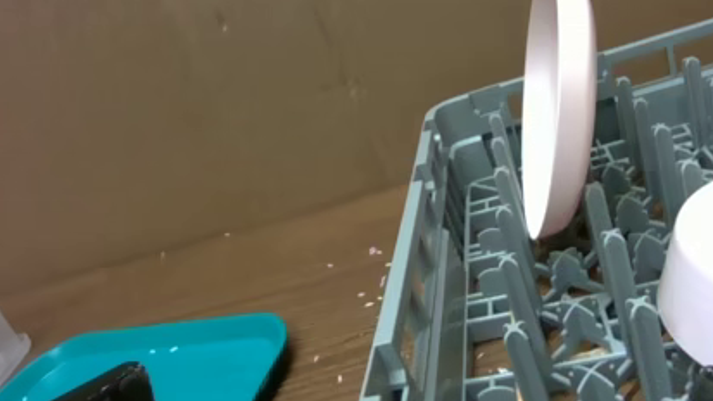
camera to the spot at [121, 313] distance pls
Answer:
Approx. 63.7 cm.
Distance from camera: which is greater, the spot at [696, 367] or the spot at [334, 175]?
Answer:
The spot at [334, 175].
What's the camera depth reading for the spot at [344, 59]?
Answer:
Approx. 59.0 cm.
